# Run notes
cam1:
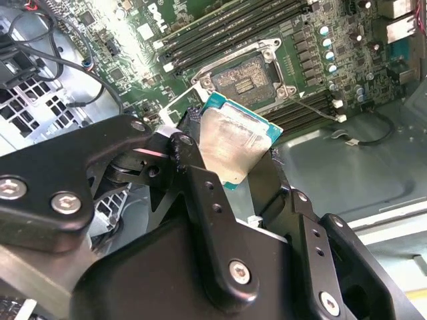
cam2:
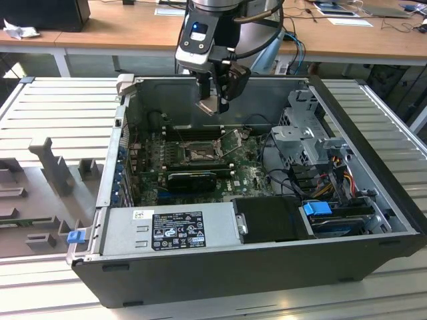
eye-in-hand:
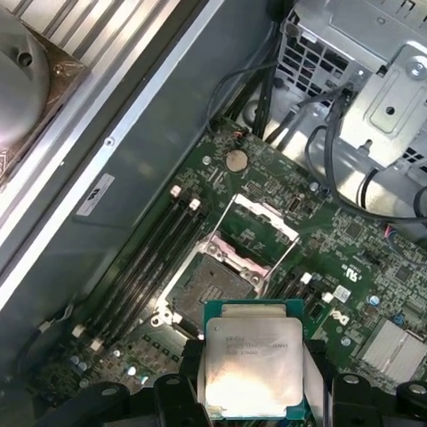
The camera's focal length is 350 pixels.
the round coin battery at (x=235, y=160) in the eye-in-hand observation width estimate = 21 mm
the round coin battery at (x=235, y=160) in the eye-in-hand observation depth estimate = 320 mm
